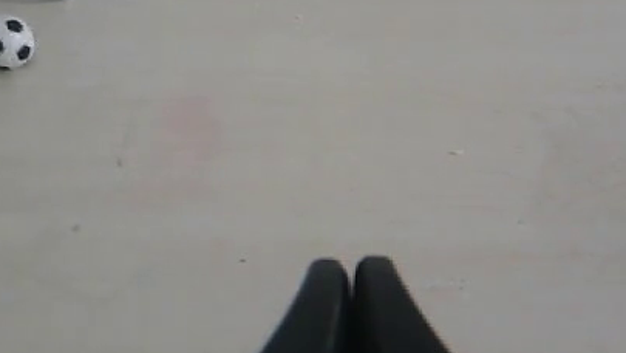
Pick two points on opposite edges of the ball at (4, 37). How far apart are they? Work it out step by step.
Real size ≈ 3.3 cm
Edge pixels: (4, 16), (4, 68)
Size in the image = 68 − 16 = 52 px
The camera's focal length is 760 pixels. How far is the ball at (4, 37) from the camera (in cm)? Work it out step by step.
Depth = focal length × real size ÷ size in the image = 760 × 3.3 ÷ 52 = 48.2 cm
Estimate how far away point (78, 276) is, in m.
0.35
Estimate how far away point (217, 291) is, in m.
0.34
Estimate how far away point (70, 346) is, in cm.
31.4
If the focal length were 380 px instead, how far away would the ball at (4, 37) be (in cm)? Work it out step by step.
Depth = focal length × real size ÷ size in the image = 380 × 3.3 ÷ 52 = 24.1 cm
